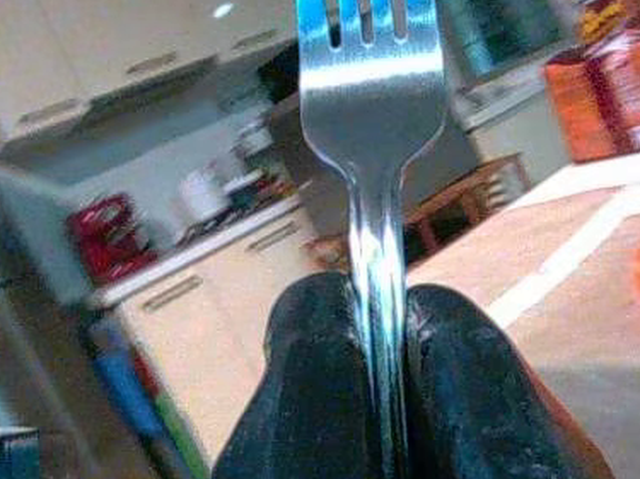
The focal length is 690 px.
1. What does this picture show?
It shows a gripper with dark fingers holding a shiny metal fork in a kitchen.
2. What's the as-the-crow-flies distance from the spot at column 594, row 205 to the fork at pixel column 374, row 98, in cm?
Approximately 54.1 centimetres.
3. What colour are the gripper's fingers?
Black or dark grey
4. Compute the depth of the fork at pixel column 374, row 98 in camera coordinates. I need it in cm.
Approximately 11.1 centimetres.
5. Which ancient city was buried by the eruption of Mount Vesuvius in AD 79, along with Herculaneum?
Pompeii
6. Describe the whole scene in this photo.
A metal fork is held upright between two dark gripper fingers in the foreground. Behind it is a tilted, blurry view of a kitchen with pale cabinets, a cluttered counter and a red object on the left. On the right is a light brown surface with a white stripe and some red and orange packaging.
